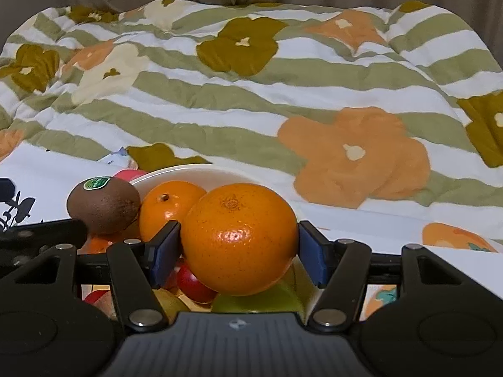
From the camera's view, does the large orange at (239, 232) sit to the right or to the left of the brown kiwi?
Right.
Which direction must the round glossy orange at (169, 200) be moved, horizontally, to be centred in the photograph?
Right.
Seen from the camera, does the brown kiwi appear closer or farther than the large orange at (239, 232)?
Farther.
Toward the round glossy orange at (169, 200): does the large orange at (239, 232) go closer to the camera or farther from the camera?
Farther.
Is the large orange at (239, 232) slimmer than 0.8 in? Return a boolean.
False
